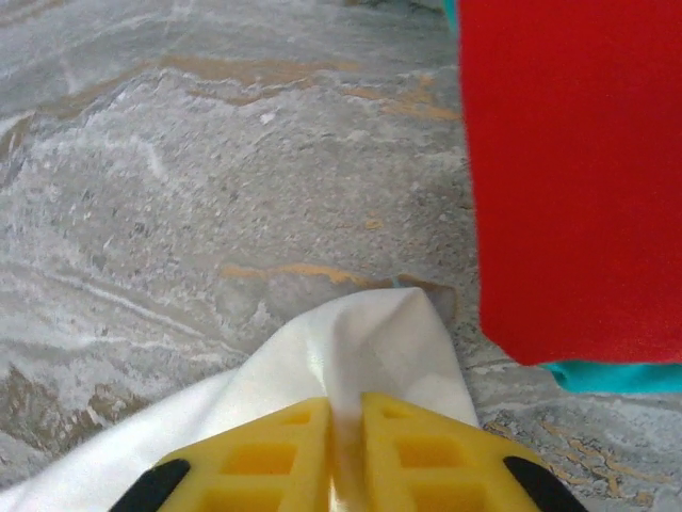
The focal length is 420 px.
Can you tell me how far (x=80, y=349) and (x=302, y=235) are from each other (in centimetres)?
9.0

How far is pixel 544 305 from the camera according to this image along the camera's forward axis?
0.070 m

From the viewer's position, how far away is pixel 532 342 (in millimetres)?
73

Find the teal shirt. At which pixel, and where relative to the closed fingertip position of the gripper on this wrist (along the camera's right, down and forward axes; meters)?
(613, 376), offset (0.050, -0.013, -0.015)

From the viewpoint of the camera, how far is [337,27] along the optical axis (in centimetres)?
10.7

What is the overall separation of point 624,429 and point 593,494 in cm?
1.9

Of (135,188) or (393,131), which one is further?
(135,188)

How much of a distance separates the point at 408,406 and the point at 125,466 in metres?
0.105

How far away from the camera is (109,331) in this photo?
0.448ft

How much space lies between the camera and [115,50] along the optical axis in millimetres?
125

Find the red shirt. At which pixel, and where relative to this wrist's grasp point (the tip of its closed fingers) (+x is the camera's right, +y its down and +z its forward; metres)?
(575,172), offset (0.035, -0.049, -0.029)

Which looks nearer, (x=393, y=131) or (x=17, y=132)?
(x=393, y=131)

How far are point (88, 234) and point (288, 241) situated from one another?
70 mm

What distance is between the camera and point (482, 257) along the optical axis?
0.239 ft

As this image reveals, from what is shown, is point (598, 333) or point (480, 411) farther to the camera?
point (480, 411)

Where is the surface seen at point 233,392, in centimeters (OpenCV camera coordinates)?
(-3.1, 3.8, 11.7)

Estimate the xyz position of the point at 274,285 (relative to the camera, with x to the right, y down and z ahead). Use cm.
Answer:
(-1.9, 0.8, 11.9)

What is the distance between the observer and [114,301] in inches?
5.30

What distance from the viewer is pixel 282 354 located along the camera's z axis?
11.2 centimetres
